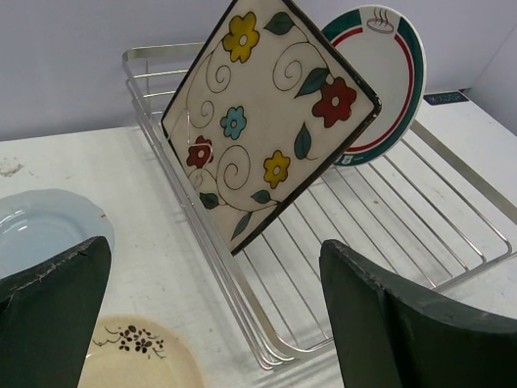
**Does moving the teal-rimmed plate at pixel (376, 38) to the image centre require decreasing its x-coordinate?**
Yes

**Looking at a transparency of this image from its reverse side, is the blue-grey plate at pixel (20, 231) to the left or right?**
Right

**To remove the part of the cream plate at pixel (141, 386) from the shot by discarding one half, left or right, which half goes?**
Left

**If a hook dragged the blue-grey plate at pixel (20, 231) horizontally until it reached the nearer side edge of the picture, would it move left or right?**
Left

